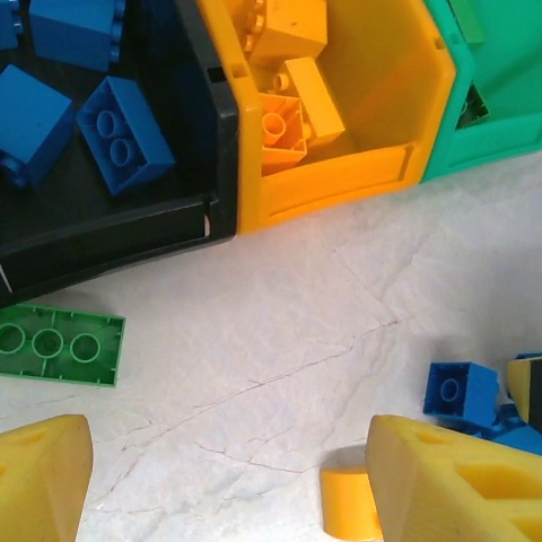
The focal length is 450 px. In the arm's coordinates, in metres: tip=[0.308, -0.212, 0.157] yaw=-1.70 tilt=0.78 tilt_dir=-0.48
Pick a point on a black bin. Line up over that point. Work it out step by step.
Black bin: pixel (15, 245)
Spot straight below the gripper: (140, 415)
Error right in the image ≈ -0.058 m
Error up in the image ≈ 0.067 m
Image right, in the arm's axes = (cos(yaw), sin(yaw)) = (cos(-1.70), sin(-1.70)) = (-0.129, -0.992)
Image up, in the arm's axes = (-sin(yaw), cos(yaw)) = (0.992, -0.129)
Move = error right × image right + error up × image up = -0.058 × (-0.129, -0.992) + 0.067 × (0.992, -0.129) = (0.074, 0.049) m
Target = tip + move = (0.308, -0.212) + (0.074, 0.049) = (0.382, -0.163) m
Length of the move = √(0.074² + 0.049²) = 0.089 m
Lined up before the move (within 0.02 m)? 0.089 ≥ 0.02, so no
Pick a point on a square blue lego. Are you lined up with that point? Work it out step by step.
Square blue lego: pixel (18, 129)
Spot straight below the gripper: (140, 415)
Error right in the image ≈ -0.064 m
Error up in the image ≈ 0.124 m
Image right, in the arm's axes = (cos(yaw), sin(yaw)) = (cos(-1.70), sin(-1.70)) = (-0.129, -0.992)
Image up, in the arm's axes = (-sin(yaw), cos(yaw)) = (0.992, -0.129)
Move = error right × image right + error up × image up = -0.064 × (-0.129, -0.992) + 0.124 × (0.992, -0.129) = (0.131, 0.047) m
Target = tip + move = (0.308, -0.212) + (0.131, 0.047) = (0.439, -0.165) m
Length of the move = √(0.131² + 0.047²) = 0.139 m
Lined up (within 0.02 m)? 0.139 ≥ 0.02, so no
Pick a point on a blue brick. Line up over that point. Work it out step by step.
Blue brick: pixel (72, 33)
Spot straight below the gripper: (140, 415)
Error right in the image ≈ -0.046 m
Error up in the image ≈ 0.185 m
Image right, in the arm's axes = (cos(yaw), sin(yaw)) = (cos(-1.70), sin(-1.70)) = (-0.129, -0.992)
Image up, in the arm's axes = (-sin(yaw), cos(yaw)) = (0.992, -0.129)
Move = error right × image right + error up × image up = -0.046 × (-0.129, -0.992) + 0.185 × (0.992, -0.129) = (0.189, 0.022) m
Target = tip + move = (0.308, -0.212) + (0.189, 0.022) = (0.497, -0.190) m
Length of the move = √(0.189² + 0.022²) = 0.190 m
Lined up before the move (within 0.02 m)? 0.190 ≥ 0.02, so no
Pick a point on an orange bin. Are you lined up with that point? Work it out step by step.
Orange bin: pixel (386, 68)
Spot straight below the gripper: (140, 415)
Error right in the image ≈ 0.119 m
Error up in the image ≈ 0.183 m
Image right, in the arm's axes = (cos(yaw), sin(yaw)) = (cos(-1.70), sin(-1.70)) = (-0.129, -0.992)
Image up, in the arm's axes = (-sin(yaw), cos(yaw)) = (0.992, -0.129)
Move = error right × image right + error up × image up = 0.119 × (-0.129, -0.992) + 0.183 × (0.992, -0.129) = (0.166, -0.142) m
Target = tip + move = (0.308, -0.212) + (0.166, -0.142) = (0.474, -0.354) m
Length of the move = √(0.166² + (-0.142)²) = 0.218 m
Lined up (within 0.02 m)? 0.218 ≥ 0.02, so no
